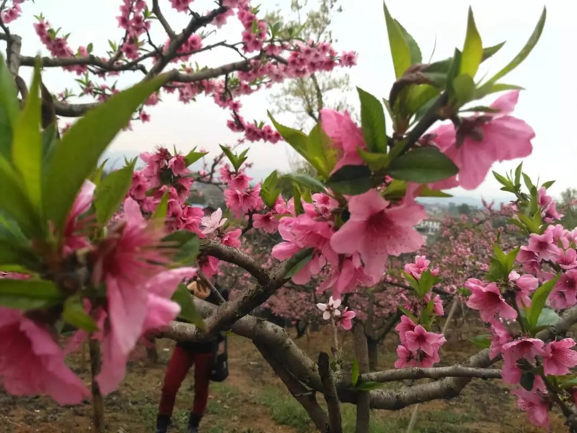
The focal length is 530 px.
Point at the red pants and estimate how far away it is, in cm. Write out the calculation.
Position in the image: (180, 375)
Edges: (169, 415), (198, 353)
Span in pixels = √((198 − 169)² + (415 − 353)²) = 68 px
Physical span ≈ 63.8 cm
Distance from the camera = focal length × physical span / span in pixels = 530 × 63.8 / 68 = 497.3 cm
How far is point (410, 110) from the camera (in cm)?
135.1
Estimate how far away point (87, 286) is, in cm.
114.1
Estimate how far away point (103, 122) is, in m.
1.113
